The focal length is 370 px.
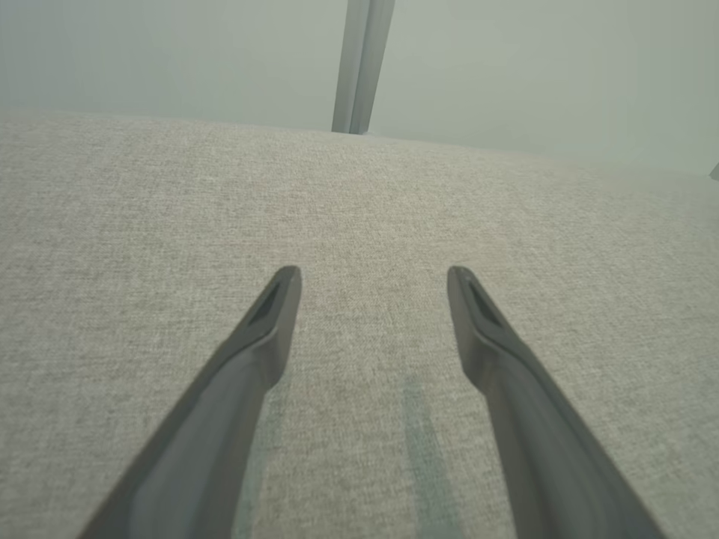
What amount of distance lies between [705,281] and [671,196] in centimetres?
17.1

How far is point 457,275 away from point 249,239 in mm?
109

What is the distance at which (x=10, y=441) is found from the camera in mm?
97

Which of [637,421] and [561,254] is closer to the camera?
[637,421]

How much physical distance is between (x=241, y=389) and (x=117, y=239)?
12.5cm

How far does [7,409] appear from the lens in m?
0.10

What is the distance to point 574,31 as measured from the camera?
60.7cm

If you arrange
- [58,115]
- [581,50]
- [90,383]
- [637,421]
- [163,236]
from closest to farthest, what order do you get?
[90,383] < [637,421] < [163,236] < [58,115] < [581,50]

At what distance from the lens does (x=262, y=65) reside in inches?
21.03

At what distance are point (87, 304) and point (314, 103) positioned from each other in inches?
21.26

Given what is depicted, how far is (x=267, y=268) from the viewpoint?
0.527ft

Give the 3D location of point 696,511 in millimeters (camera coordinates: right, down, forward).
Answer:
(114, 82, 117)

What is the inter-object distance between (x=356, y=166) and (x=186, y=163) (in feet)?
0.36

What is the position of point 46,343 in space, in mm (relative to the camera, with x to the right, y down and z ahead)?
(-103, 24, 118)

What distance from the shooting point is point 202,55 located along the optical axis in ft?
1.66

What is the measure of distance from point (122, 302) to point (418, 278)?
0.401 ft

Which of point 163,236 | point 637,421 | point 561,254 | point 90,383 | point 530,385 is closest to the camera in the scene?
point 530,385

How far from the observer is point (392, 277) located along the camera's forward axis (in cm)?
17.1

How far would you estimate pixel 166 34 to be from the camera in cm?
48.2

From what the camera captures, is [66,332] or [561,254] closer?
[66,332]

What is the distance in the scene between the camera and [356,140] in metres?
0.30

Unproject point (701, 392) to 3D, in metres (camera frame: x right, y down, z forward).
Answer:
(0.150, 0.054, 0.154)
